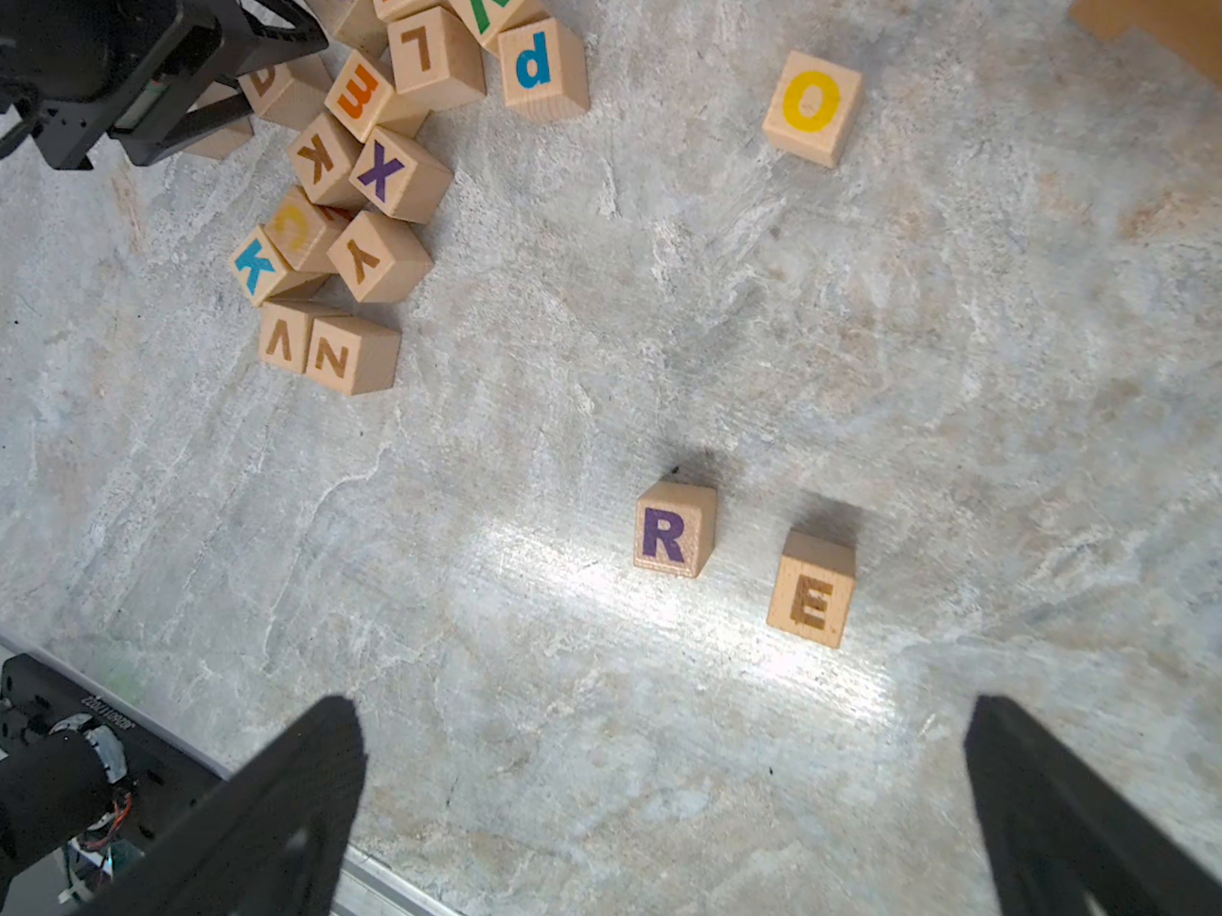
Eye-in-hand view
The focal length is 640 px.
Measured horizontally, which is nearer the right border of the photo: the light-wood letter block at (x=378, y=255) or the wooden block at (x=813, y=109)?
the wooden block

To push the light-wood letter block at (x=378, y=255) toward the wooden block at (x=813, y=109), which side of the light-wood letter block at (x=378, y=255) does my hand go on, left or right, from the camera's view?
left

